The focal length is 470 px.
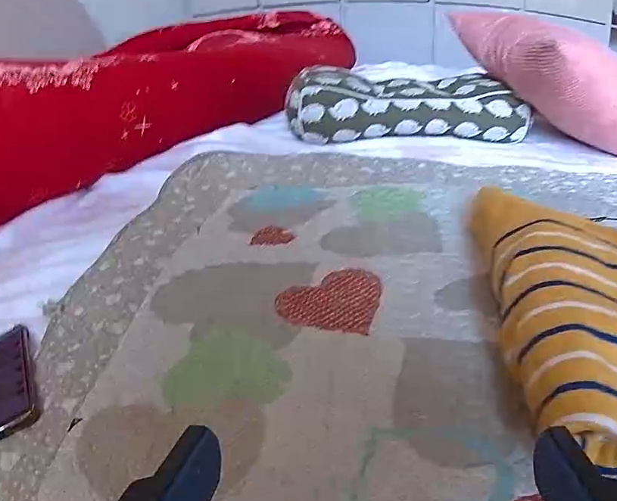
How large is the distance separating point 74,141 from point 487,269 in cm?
60.1

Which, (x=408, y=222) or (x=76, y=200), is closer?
(x=408, y=222)

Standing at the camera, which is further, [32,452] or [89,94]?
[89,94]

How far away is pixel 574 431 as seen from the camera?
0.613 feet

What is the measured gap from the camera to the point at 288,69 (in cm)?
93.7

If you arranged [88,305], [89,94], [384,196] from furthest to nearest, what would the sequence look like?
[89,94] > [384,196] > [88,305]

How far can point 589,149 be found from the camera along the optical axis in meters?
0.716

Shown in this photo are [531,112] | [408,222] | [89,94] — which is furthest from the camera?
[531,112]

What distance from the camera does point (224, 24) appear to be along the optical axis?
1.263m

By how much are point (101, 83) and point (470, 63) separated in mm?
1840

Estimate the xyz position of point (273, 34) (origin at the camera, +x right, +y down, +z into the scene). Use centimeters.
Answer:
(-11.8, -63.2, 125.9)

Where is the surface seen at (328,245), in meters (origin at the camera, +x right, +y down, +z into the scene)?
(0.020, -0.005, 0.468)

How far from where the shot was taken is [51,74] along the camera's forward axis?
61.3cm

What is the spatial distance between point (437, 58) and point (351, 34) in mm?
428

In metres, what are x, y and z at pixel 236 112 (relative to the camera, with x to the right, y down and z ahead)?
(-0.138, -0.257, 0.837)

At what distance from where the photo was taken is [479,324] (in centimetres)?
34.2

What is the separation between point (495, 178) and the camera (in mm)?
590

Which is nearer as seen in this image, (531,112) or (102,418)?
(102,418)

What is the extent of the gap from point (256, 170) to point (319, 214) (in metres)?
0.156

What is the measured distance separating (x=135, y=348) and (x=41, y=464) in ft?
0.413

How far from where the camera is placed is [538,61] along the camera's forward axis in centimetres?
55.0

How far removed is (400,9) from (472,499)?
2.194 metres

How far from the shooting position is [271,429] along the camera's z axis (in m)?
0.276
